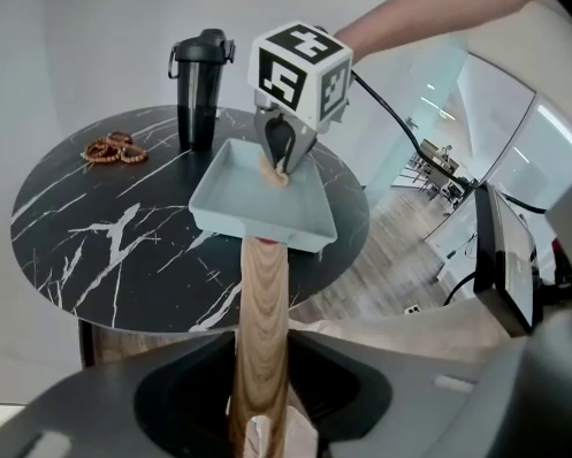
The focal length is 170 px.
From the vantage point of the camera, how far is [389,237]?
5.822ft

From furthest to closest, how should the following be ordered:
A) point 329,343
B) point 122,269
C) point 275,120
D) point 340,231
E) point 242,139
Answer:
1. point 242,139
2. point 340,231
3. point 275,120
4. point 122,269
5. point 329,343

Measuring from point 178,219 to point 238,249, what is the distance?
82 mm

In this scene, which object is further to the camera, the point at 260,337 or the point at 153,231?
the point at 153,231

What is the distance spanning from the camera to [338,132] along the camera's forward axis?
46.17 inches

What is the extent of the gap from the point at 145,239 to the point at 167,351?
0.148 m

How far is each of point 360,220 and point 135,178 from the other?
38.1cm

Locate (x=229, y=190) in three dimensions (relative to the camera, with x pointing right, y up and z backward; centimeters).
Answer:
(-8.1, 5.8, -24.3)

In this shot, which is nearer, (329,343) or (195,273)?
(329,343)

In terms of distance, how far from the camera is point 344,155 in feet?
4.535

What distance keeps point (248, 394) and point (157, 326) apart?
9.7cm

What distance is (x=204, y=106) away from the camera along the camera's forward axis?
0.837 ft

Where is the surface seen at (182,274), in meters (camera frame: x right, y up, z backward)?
(-0.097, -0.042, -0.141)

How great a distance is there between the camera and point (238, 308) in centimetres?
14.1

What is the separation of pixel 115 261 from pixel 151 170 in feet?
0.561

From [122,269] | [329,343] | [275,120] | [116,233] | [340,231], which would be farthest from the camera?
[340,231]

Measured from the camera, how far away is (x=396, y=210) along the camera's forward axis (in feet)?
7.609

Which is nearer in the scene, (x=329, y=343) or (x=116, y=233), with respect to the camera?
(x=329, y=343)

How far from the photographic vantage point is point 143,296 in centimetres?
11.4

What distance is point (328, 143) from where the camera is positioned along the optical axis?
1.212 m

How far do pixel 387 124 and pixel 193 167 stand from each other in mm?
1617

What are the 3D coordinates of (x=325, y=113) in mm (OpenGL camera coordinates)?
(42, 116, -161)

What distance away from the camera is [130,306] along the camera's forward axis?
0.103 m
